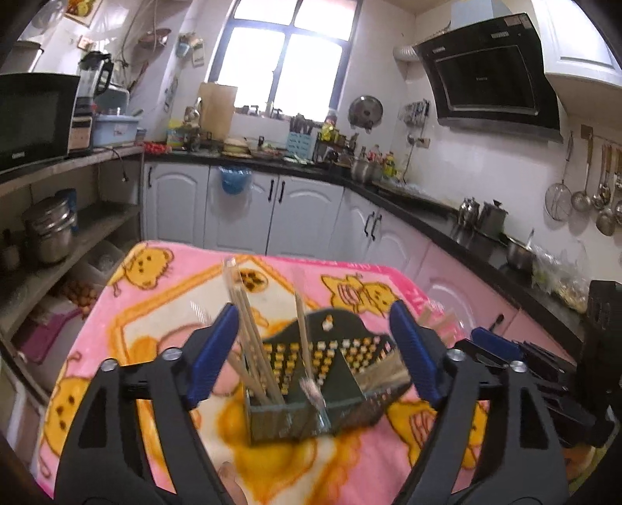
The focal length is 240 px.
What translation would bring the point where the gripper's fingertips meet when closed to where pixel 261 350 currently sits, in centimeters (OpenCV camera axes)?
(-4.8, 6.5, 8.4)

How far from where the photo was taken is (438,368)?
66 mm

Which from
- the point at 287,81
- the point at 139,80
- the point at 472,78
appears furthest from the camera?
the point at 287,81

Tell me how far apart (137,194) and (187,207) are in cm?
35.1

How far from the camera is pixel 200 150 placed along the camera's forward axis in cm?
139.6

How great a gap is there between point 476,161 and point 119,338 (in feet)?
5.259

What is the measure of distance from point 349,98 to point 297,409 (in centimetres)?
209.4

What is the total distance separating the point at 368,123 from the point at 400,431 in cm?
203.6

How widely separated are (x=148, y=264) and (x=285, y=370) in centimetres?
41.9

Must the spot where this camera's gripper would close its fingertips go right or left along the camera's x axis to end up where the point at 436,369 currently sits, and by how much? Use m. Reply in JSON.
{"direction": "right", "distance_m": 0.043}

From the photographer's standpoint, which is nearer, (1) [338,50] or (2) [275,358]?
(2) [275,358]

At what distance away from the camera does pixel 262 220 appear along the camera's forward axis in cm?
142.5

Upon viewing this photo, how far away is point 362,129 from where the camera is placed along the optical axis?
180.8 cm

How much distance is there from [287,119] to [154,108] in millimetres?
1033

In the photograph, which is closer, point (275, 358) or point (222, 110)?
point (275, 358)

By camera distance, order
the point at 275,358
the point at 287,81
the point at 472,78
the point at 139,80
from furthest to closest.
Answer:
the point at 287,81 → the point at 139,80 → the point at 472,78 → the point at 275,358

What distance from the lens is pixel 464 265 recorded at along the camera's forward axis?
564mm

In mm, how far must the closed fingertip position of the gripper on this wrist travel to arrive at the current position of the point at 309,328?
110

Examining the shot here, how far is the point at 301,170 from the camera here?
4.436 feet

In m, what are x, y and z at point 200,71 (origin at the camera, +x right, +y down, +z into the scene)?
(-0.869, -1.382, 1.349)

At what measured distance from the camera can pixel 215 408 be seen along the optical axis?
235 mm

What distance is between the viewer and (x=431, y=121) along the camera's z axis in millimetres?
1417

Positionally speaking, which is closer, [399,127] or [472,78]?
[472,78]

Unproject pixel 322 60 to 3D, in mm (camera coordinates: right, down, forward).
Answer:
(104, -1629, 1606)

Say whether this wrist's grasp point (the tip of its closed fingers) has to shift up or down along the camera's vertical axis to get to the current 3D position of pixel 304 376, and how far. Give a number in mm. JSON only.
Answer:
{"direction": "down", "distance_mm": 97}

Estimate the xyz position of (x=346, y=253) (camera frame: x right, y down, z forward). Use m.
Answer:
(0.200, 0.030, 1.353)

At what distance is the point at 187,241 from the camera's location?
137.3 centimetres
